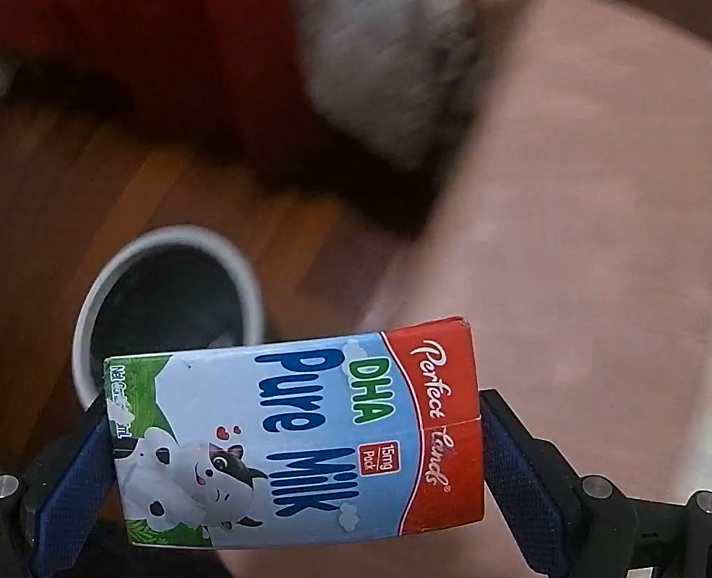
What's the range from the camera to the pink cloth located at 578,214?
25.3cm
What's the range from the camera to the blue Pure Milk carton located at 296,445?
9.4cm
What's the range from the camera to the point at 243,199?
82.1cm
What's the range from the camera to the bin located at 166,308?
58.8cm
